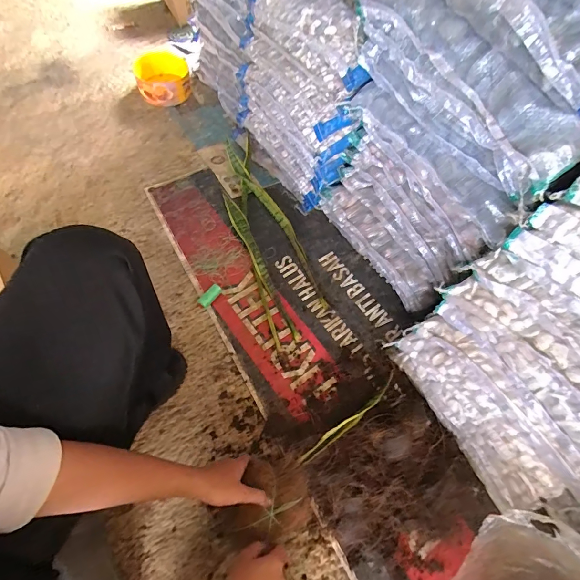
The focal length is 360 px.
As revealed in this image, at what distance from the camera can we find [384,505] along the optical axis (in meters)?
0.579

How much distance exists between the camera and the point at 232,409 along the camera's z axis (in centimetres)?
65.3

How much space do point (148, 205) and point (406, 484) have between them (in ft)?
2.499

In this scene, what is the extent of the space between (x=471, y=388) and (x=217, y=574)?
0.481 m

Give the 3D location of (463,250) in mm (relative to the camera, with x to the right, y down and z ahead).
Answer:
(283, -64, 589)

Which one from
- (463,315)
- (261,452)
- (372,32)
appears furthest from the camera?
(261,452)

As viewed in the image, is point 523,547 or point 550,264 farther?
point 523,547

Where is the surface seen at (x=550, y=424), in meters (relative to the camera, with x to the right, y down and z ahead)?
(0.352, 0.183, 0.490)

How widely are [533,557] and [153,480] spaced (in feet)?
1.678

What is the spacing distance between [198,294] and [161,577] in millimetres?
465

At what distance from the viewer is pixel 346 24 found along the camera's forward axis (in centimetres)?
54.4

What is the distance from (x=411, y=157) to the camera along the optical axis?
1.873 feet

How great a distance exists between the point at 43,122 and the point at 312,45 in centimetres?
73.6

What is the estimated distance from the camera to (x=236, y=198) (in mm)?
849

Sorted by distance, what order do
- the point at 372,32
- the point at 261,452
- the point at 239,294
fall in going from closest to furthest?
the point at 372,32 < the point at 261,452 < the point at 239,294

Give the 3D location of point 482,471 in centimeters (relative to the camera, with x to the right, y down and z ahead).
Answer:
(32.2, 30.5, 60.6)

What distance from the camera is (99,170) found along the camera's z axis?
34.21 inches

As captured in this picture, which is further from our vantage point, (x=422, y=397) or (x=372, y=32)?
(x=422, y=397)

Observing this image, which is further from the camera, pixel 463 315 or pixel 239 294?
pixel 239 294

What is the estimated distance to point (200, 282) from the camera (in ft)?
2.469

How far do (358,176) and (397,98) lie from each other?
0.722ft

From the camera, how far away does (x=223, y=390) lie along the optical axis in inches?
26.19

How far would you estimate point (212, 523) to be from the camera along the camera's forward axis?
573 mm
